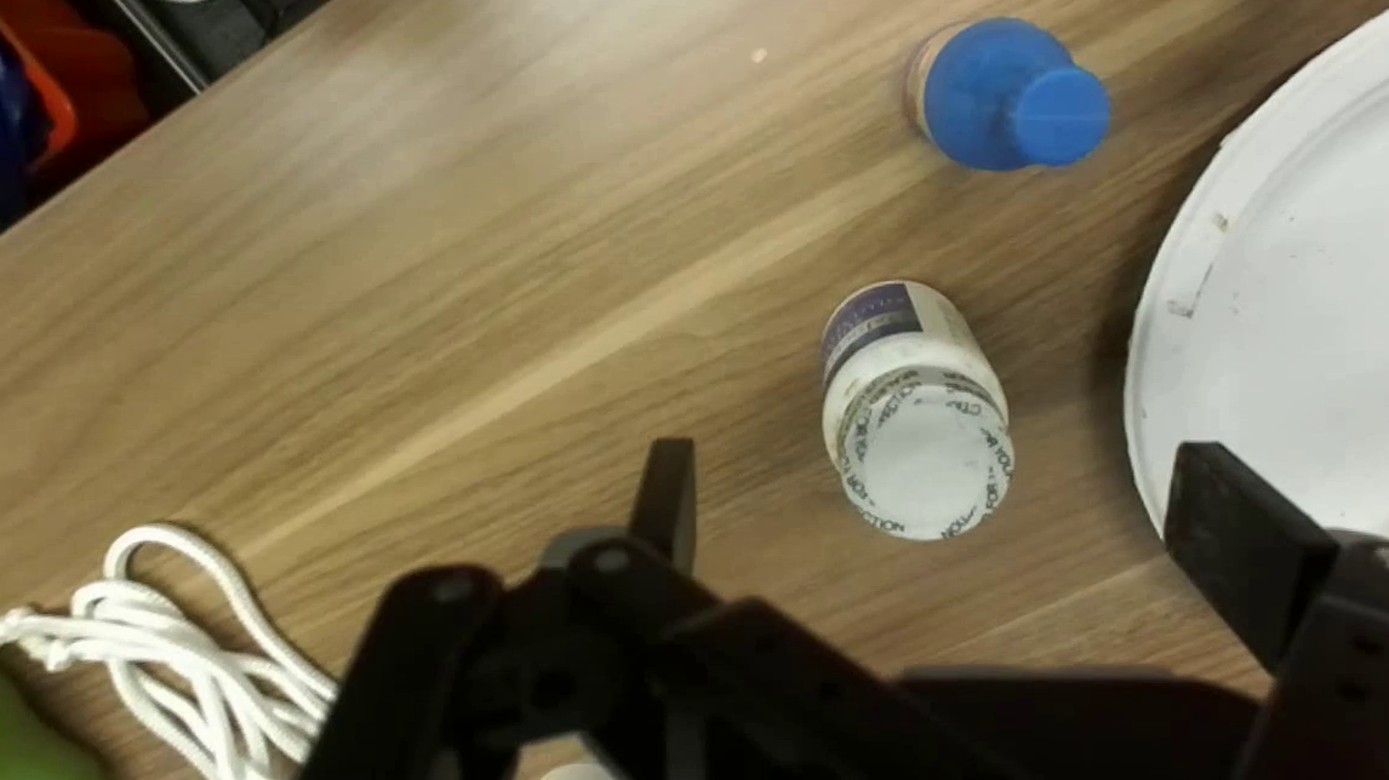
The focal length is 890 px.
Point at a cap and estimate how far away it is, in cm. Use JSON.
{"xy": [922, 436], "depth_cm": 19.9}
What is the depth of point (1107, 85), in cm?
25.2
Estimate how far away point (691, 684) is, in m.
0.09
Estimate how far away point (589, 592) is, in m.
0.11
